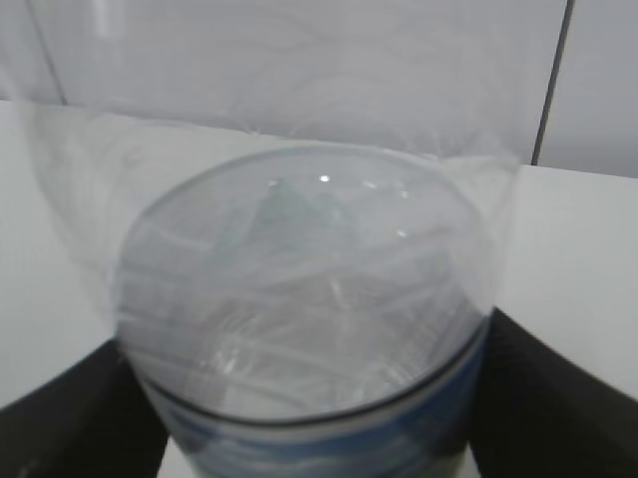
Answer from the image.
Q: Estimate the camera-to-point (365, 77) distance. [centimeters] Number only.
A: 33.1
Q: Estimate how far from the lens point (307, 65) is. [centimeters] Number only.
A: 33.9
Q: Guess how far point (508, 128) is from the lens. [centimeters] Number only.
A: 32.1
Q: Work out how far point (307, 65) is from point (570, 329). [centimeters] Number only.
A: 23.1
